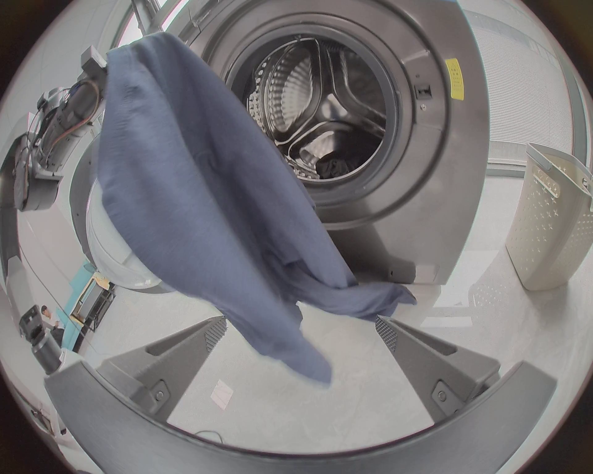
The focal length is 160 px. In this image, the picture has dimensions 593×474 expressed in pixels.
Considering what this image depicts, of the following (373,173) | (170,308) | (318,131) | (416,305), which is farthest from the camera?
(170,308)

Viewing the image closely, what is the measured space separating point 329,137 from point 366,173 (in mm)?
313

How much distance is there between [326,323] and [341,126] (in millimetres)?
599

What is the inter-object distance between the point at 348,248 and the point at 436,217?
0.21 metres

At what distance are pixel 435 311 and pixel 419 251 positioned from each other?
192mm

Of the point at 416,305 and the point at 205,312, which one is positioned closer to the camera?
the point at 416,305

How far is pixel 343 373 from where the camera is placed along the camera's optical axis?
30.9 centimetres

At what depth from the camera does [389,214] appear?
278 mm

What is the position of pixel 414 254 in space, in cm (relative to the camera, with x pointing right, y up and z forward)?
(26.8, -4.2, 31.4)

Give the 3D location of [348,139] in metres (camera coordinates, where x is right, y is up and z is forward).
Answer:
(0.165, 0.311, 0.451)

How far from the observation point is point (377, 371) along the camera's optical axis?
0.924 feet

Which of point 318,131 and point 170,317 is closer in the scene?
point 318,131

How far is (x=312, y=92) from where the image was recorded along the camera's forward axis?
0.38 m

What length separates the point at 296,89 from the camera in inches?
15.59

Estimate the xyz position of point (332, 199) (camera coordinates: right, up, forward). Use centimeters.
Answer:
(7.2, 7.4, 31.5)

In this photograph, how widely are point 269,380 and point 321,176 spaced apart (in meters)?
0.59

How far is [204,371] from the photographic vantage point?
41.4cm

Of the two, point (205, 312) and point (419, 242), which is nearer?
point (419, 242)

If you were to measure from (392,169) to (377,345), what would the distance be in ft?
1.31

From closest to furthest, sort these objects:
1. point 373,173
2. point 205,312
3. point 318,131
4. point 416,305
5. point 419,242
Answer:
1. point 373,173
2. point 419,242
3. point 416,305
4. point 318,131
5. point 205,312

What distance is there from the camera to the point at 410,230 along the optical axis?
0.28 m

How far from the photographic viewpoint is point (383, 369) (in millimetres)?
279

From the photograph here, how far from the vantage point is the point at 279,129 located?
52.3 centimetres
